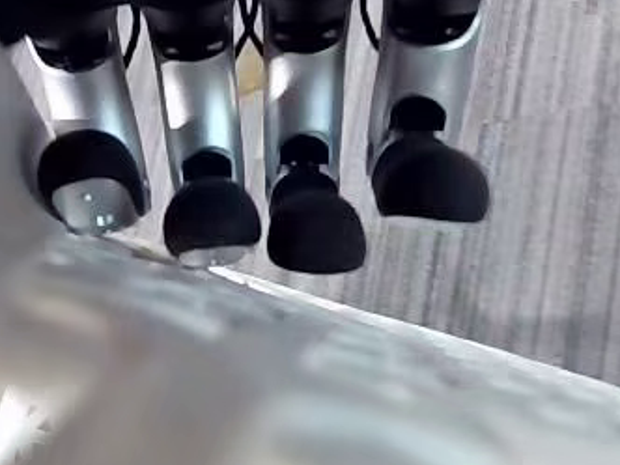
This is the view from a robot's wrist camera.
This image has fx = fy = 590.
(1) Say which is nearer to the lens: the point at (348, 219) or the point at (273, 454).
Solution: It's the point at (273, 454).
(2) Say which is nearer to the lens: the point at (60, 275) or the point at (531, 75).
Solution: It's the point at (60, 275).
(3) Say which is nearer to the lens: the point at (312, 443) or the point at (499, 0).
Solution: It's the point at (312, 443).
